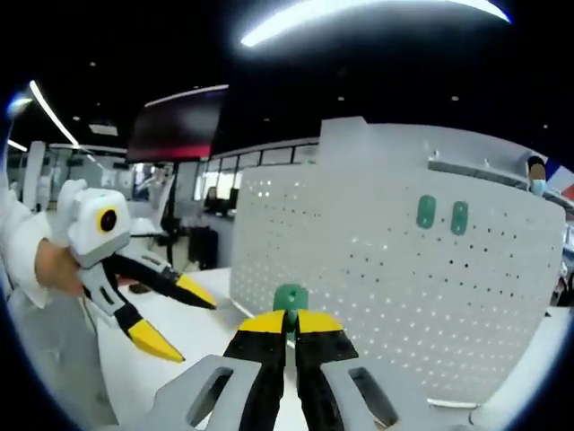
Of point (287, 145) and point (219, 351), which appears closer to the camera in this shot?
point (219, 351)

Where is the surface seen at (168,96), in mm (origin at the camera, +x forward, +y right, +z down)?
(640, -608, -623)

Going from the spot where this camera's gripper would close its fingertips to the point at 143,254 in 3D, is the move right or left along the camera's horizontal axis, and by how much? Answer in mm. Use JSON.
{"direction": "left", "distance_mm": 178}

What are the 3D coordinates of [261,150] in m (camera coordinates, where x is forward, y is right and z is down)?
(4.611, -0.752, -1.843)

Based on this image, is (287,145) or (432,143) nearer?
(432,143)

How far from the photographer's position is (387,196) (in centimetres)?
24.7

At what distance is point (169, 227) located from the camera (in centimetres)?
81.5

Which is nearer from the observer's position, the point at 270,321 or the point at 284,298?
the point at 270,321

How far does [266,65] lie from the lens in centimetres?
183.9

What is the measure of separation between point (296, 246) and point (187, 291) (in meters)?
0.22

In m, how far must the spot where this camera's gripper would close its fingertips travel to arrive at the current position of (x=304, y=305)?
0.007

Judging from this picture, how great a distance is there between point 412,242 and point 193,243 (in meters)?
2.86

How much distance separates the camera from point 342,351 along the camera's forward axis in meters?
0.06

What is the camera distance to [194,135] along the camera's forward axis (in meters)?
0.64

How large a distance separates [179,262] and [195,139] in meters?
2.46

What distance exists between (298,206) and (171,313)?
39.8cm

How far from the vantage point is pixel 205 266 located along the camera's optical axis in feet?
8.26

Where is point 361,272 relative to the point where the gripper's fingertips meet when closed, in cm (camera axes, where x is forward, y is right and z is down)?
(14.0, 9.7, 2.1)

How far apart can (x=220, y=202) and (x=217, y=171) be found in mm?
3004

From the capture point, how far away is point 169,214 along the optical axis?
2.685 feet

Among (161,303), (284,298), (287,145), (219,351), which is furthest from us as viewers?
(287,145)

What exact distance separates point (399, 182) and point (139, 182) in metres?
5.31

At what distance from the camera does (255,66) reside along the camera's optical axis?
188.9 centimetres

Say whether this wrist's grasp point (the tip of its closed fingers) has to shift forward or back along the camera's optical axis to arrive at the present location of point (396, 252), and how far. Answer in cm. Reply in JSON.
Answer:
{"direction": "forward", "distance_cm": 10.7}

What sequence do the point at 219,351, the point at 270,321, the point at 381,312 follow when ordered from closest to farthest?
1. the point at 270,321
2. the point at 381,312
3. the point at 219,351

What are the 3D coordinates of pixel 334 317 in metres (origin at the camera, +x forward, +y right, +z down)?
(0.292, 0.076, 0.164)

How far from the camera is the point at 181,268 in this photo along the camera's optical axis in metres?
2.35
